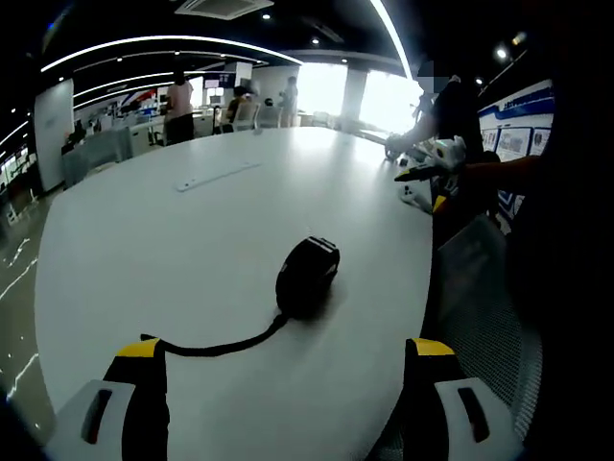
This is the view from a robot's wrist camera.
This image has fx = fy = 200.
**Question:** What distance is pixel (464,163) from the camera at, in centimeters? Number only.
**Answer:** 31.1

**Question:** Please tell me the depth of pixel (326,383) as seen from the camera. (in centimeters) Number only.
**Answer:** 18.2

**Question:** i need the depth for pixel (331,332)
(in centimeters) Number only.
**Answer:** 23.3

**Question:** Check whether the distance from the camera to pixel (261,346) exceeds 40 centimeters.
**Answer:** nope

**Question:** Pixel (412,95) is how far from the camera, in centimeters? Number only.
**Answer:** 301.1

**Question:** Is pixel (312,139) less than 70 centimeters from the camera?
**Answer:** nope

